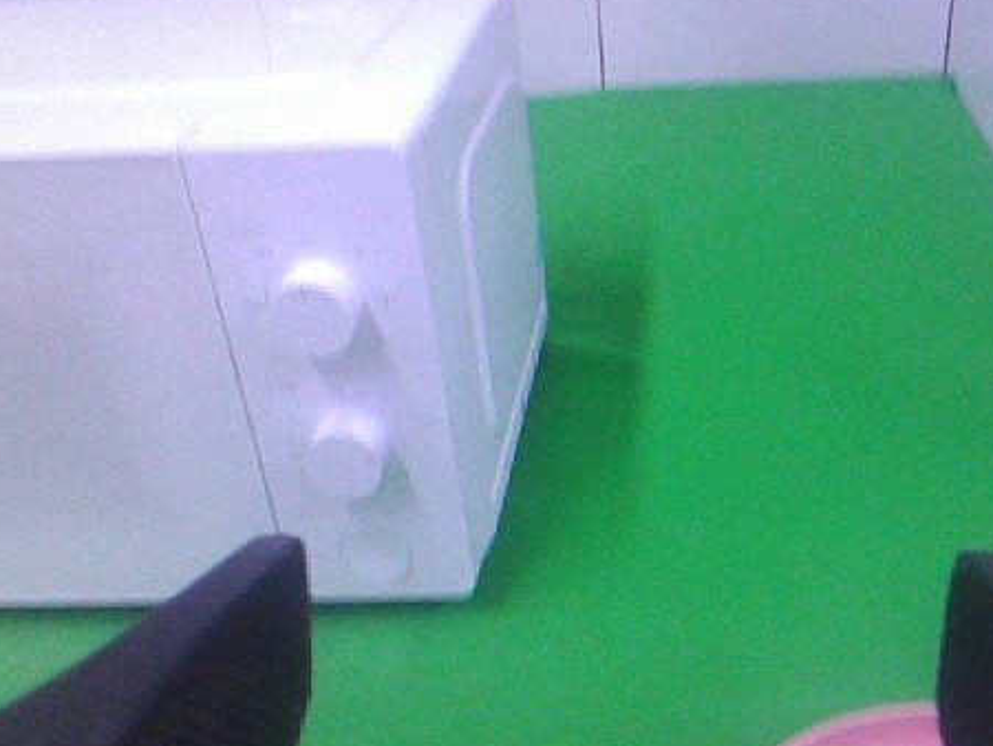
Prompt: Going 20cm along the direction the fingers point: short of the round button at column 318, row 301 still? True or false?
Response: true

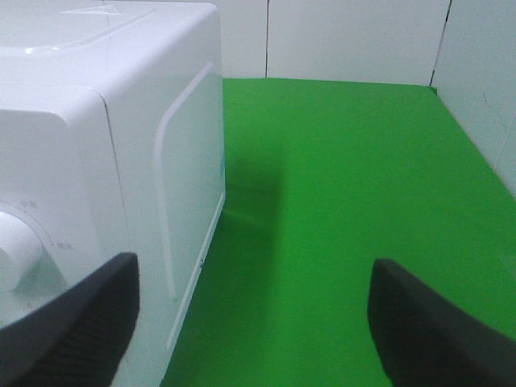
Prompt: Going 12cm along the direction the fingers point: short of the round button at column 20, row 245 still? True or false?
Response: false

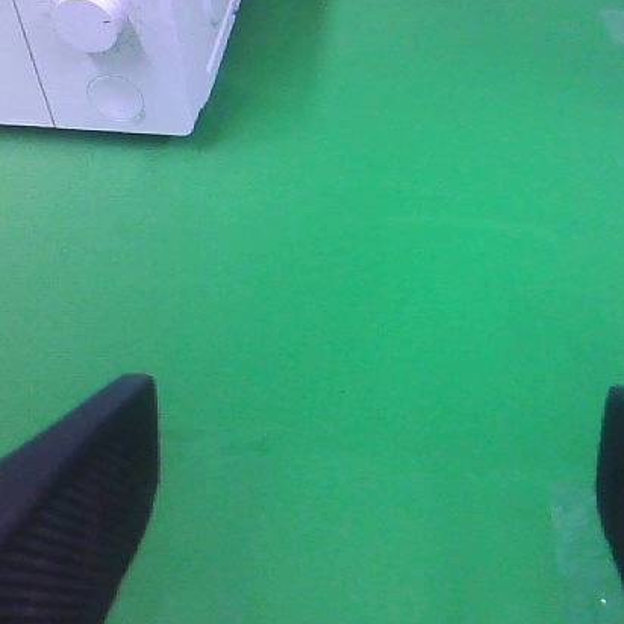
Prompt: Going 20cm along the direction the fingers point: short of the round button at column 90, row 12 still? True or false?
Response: true

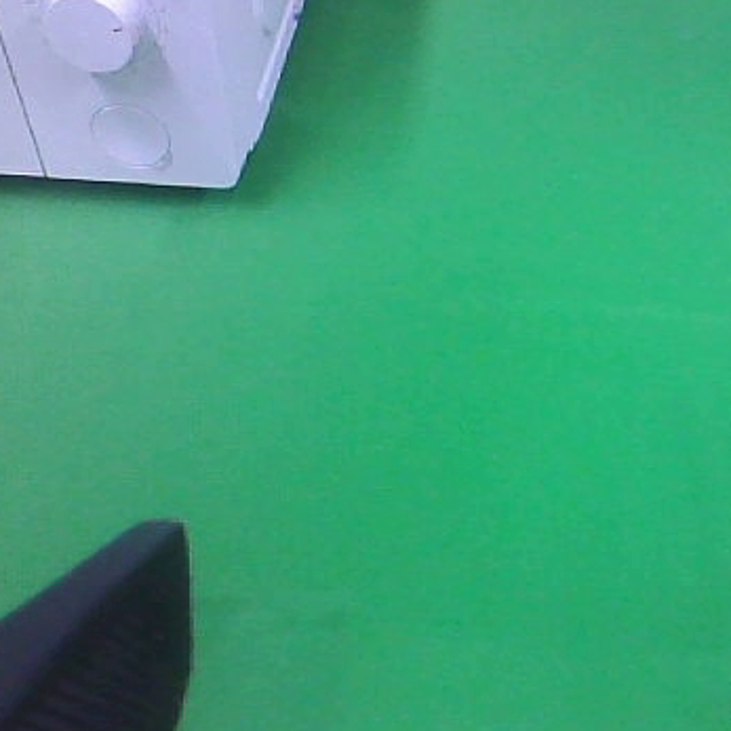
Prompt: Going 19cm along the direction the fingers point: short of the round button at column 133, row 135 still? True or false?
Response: true

